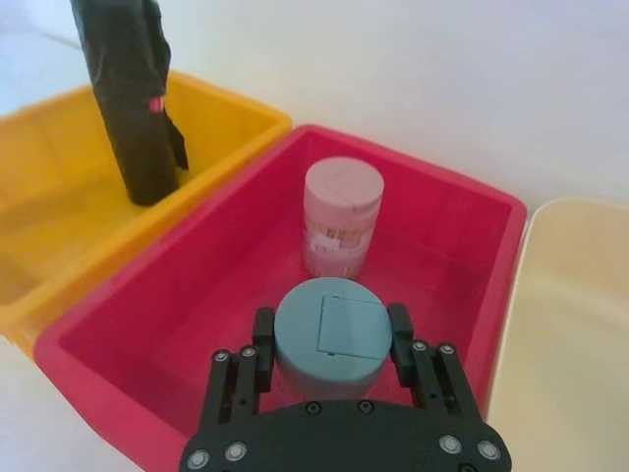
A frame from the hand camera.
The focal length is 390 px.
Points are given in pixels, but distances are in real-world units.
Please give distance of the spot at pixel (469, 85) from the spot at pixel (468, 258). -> 5.8 inches
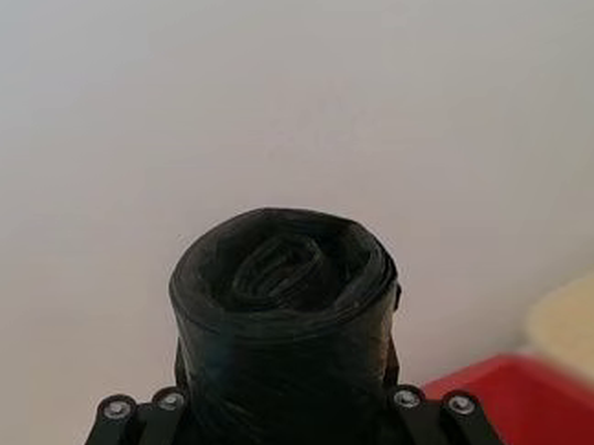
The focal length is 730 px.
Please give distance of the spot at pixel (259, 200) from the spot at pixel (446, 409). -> 11.0 inches
